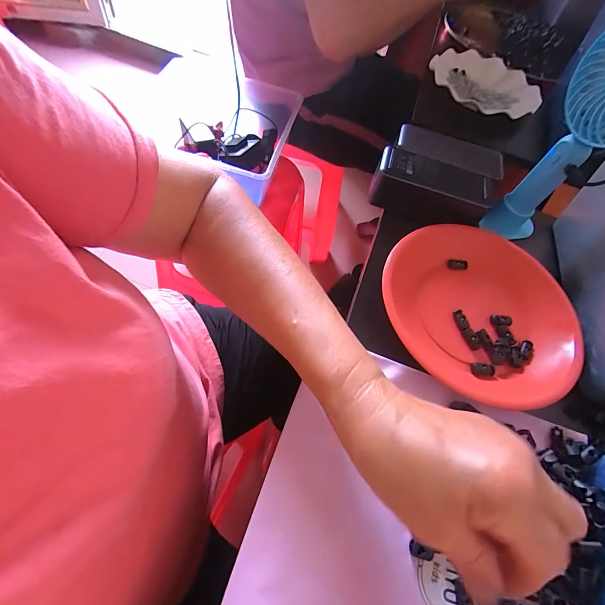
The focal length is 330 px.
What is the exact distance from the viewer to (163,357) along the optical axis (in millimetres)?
209

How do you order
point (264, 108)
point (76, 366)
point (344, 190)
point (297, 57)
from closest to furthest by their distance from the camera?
point (76, 366) → point (297, 57) → point (264, 108) → point (344, 190)

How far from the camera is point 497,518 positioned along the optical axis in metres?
0.148

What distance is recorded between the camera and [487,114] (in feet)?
1.685

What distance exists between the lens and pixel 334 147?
2.799 ft

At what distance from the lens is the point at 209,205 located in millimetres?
263

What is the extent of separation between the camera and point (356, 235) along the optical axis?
4.681 ft

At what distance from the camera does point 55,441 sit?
14.7 centimetres

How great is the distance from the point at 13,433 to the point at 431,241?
36.4 centimetres

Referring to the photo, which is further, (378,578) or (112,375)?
(378,578)

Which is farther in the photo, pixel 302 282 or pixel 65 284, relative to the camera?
pixel 302 282

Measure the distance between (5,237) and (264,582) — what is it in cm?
24.0

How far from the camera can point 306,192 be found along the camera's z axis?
4.561 ft

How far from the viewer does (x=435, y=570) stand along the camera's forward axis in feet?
0.749

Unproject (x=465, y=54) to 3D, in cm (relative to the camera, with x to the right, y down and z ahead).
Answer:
(29.3, -44.6, 59.3)

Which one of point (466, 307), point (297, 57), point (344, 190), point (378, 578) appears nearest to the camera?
point (378, 578)

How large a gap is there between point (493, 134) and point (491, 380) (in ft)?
1.464

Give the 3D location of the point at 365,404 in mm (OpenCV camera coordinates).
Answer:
(36, 58, 187)

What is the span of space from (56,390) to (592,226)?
51.1 cm

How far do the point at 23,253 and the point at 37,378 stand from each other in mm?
55

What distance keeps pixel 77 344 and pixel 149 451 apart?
7.6 cm

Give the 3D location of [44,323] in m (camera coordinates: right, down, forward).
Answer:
(-0.117, 0.010, 0.149)

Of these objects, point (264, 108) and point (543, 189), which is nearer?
point (543, 189)
